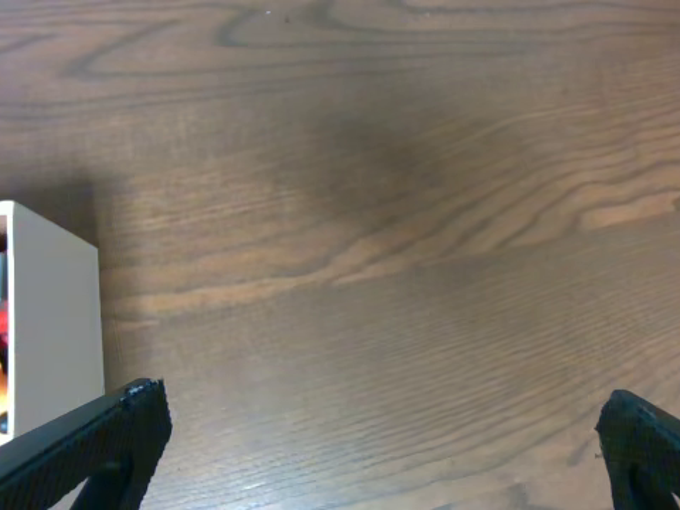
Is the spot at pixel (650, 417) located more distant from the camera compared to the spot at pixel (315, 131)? no
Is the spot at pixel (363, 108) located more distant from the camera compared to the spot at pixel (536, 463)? yes
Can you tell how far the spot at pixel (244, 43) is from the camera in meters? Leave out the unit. 0.446
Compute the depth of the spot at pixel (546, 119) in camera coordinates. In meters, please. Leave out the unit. 0.422
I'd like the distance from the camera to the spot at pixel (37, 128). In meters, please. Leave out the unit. 0.421
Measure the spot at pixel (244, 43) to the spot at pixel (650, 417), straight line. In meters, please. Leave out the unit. 0.460
